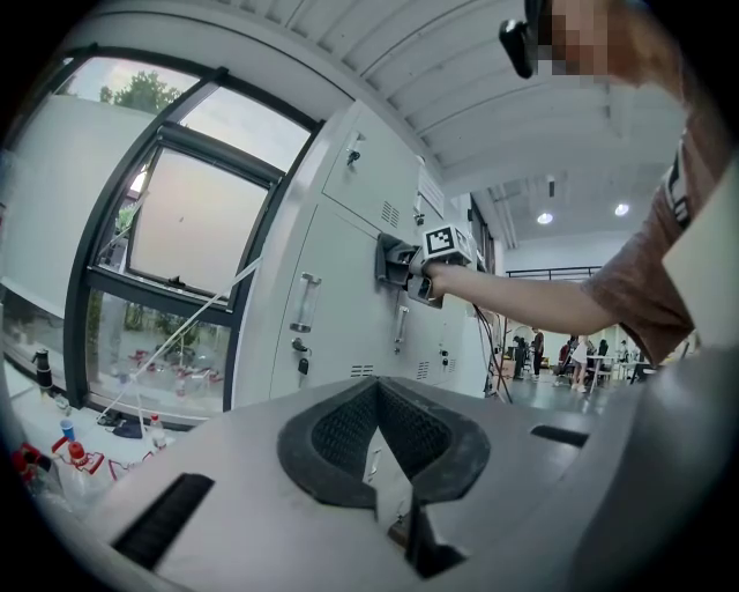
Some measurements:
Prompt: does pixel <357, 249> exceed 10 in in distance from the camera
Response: Yes.

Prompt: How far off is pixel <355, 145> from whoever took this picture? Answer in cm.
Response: Roughly 39.2 cm from the viewpoint.

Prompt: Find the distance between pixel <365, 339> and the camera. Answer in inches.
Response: Its depth is about 16.1 in.

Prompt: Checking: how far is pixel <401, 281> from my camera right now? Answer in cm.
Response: Roughly 40.4 cm from the viewpoint.

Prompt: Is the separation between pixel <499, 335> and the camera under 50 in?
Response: No.

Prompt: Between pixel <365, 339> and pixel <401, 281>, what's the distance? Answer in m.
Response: It comes to 0.162 m.

